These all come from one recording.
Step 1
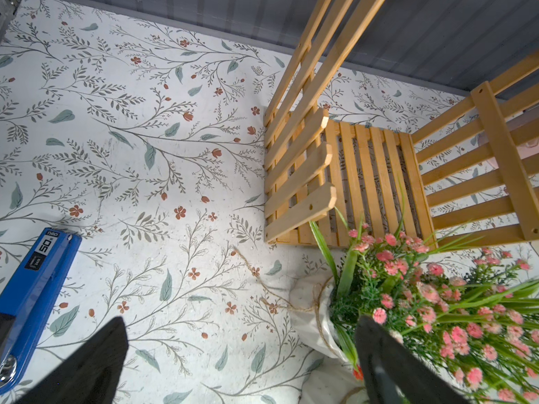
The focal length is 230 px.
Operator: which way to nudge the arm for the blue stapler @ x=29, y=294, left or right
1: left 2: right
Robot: 1
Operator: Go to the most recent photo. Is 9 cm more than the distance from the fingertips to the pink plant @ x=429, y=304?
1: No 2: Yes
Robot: 1
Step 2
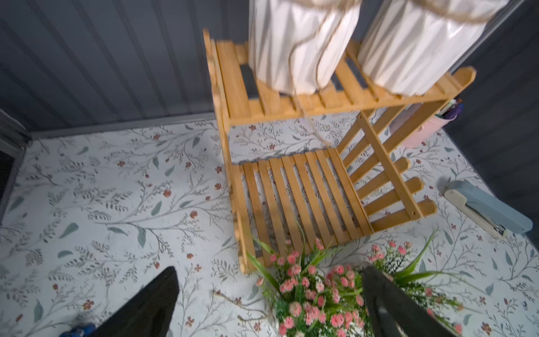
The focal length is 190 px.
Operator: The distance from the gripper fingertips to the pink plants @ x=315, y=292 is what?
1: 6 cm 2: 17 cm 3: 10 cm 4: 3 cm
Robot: 2
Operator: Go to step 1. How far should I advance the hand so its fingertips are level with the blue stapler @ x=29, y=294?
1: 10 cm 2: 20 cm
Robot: 1
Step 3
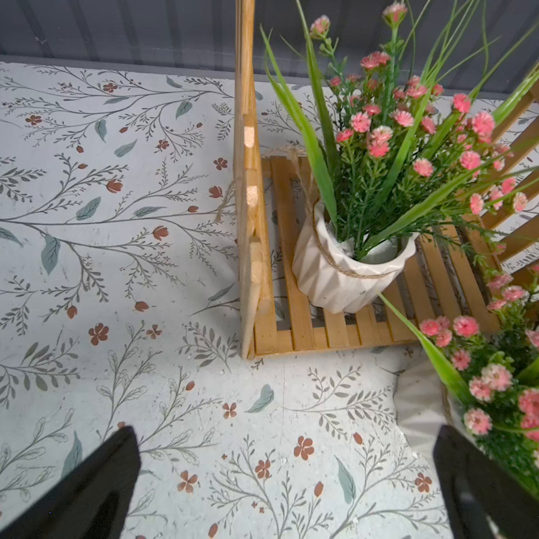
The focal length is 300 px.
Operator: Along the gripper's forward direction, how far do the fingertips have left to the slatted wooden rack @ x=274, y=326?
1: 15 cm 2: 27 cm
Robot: 1
